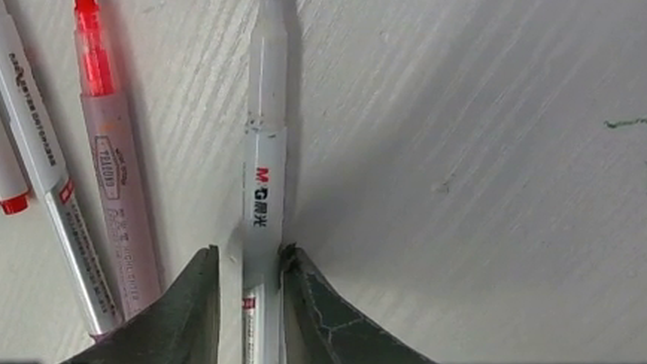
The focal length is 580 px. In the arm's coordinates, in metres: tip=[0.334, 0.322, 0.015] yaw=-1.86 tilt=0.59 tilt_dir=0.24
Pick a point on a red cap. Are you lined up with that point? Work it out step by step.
Red cap: pixel (15, 203)
Going straight down, the gripper lands at: (252, 255)
Offset right in the picture ≈ -0.070 m
Offset up in the picture ≈ 0.005 m
Picture right, in the arm's axes = (cos(yaw), sin(yaw)) = (cos(-1.86), sin(-1.86)) = (-0.285, -0.958)
Picture up, in the arm's axes = (-sin(yaw), cos(yaw)) = (0.958, -0.285)
Move = offset right × picture right + offset up × picture up = -0.070 × (-0.285, -0.958) + 0.005 × (0.958, -0.285) = (0.025, 0.066) m
Target = tip + move = (0.334, 0.322) + (0.025, 0.066) = (0.359, 0.388) m
Distance to move = √(0.025² + 0.066²) = 0.071 m
Lined up (within 0.02 m)? 0.071 ≥ 0.02, so no
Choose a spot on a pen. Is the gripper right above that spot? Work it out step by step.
Pen: pixel (264, 161)
Going straight down, the gripper lands at: (252, 255)
Offset right in the picture ≈ 0.003 m
Offset up in the picture ≈ 0.025 m
Picture right, in the arm's axes = (cos(yaw), sin(yaw)) = (cos(-1.86), sin(-1.86)) = (-0.285, -0.958)
Picture up, in the arm's axes = (-sin(yaw), cos(yaw)) = (0.958, -0.285)
Move = offset right × picture right + offset up × picture up = 0.003 × (-0.285, -0.958) + 0.025 × (0.958, -0.285) = (0.023, -0.010) m
Target = tip + move = (0.334, 0.322) + (0.023, -0.010) = (0.357, 0.312) m
Distance to move = √(0.023² + (-0.010)²) = 0.025 m
Lined up (within 0.02 m)? 0.025 ≥ 0.02, so no
